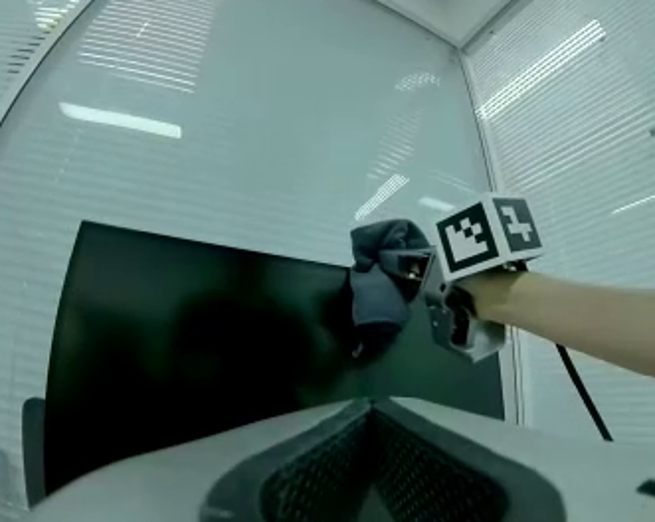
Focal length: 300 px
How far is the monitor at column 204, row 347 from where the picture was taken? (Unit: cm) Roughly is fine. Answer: ~30 cm
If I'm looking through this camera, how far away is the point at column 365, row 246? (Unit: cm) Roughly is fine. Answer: ~39 cm
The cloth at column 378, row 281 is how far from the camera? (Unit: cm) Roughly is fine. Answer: ~39 cm
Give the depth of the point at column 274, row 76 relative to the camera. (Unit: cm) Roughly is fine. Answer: ~68 cm
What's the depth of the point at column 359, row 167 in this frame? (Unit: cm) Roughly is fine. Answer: ~70 cm
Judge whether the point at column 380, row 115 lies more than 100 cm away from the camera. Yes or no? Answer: no
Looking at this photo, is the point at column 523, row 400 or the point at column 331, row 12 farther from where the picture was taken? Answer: the point at column 331, row 12
